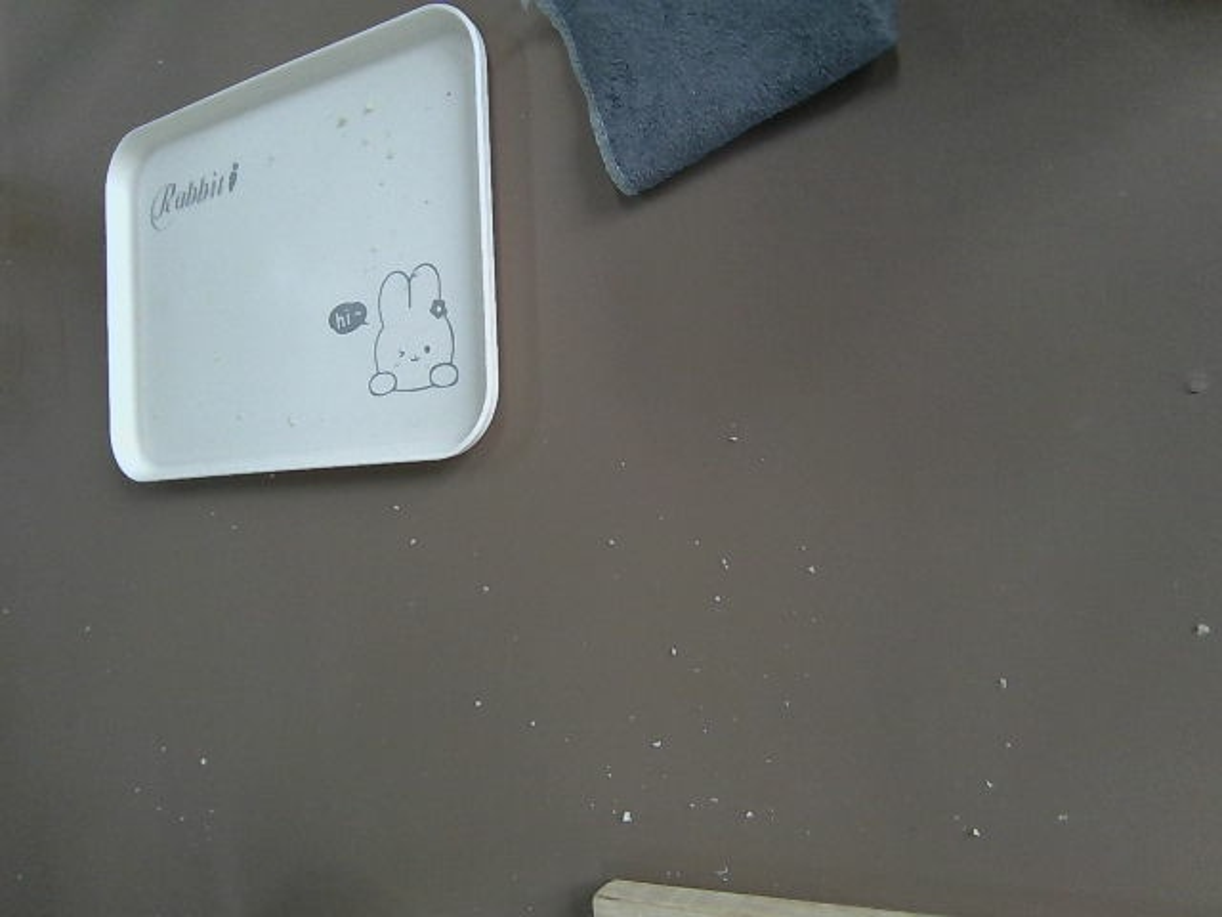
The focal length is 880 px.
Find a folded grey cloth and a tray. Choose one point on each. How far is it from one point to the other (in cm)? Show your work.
Folded grey cloth: pixel (726, 79), depth ~ 35.2 cm
Tray: pixel (289, 287), depth ~ 49.5 cm
Difference in the image plane ~ 23.4 cm
Depth difference = 49.5 - 35.2 = 14.3 cm
Total distance = sqrt(difference in the image plane**2 + depth difference**2) = sqrt(23.4**2 + 14.3**2) = 27.4 cm
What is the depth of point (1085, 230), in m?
0.294
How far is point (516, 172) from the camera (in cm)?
41.7
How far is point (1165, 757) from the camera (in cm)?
28.0
